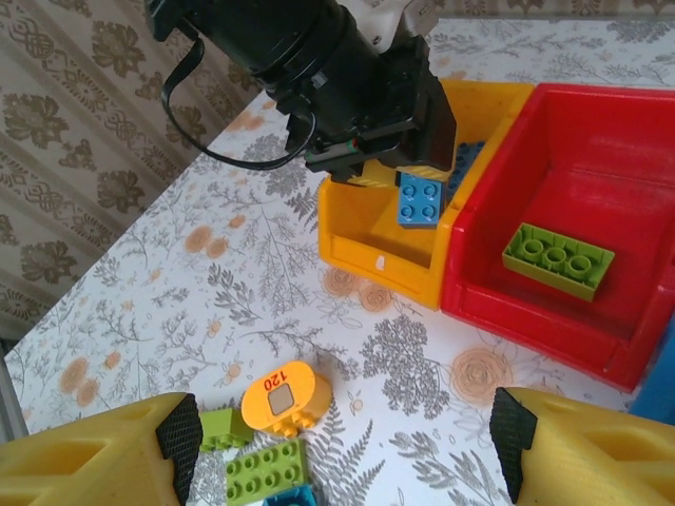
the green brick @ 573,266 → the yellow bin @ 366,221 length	17.3 cm
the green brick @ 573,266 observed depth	28.0 cm
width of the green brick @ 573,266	3.6 cm
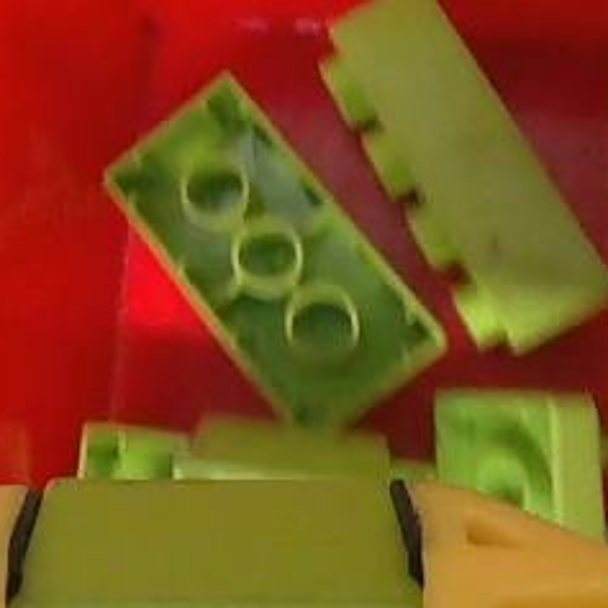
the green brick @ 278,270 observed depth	18.5 cm
